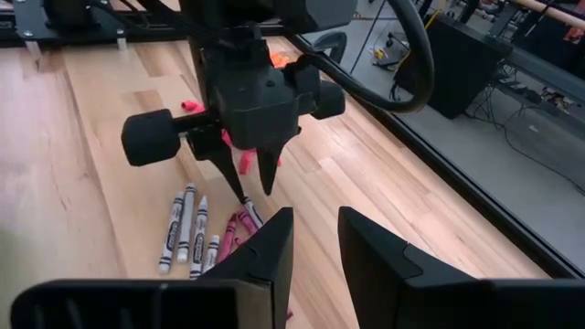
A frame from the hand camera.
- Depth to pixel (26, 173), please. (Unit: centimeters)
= 27.2
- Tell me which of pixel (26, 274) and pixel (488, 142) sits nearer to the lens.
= pixel (26, 274)
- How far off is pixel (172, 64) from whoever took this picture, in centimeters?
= 45.1
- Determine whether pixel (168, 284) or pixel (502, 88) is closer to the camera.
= pixel (168, 284)
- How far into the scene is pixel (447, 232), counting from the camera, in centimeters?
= 34.2
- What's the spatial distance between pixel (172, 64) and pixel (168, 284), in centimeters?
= 47.9
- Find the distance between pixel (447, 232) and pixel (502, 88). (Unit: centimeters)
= 251.4
